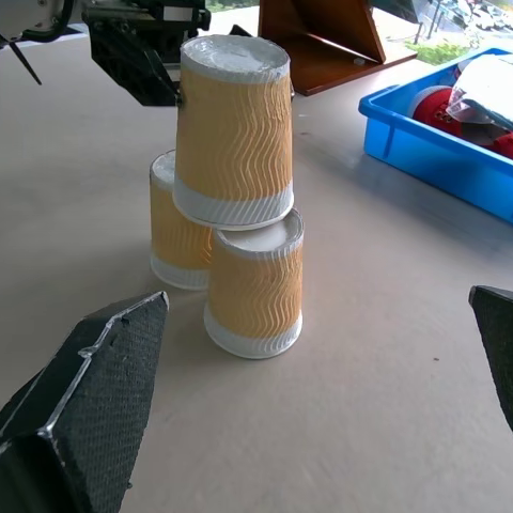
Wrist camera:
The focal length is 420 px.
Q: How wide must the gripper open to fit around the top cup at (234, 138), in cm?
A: 6.0 centimeters.
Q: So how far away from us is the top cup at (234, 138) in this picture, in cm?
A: 21.0 centimeters.
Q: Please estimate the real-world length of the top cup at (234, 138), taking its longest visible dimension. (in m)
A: 0.104 meters.
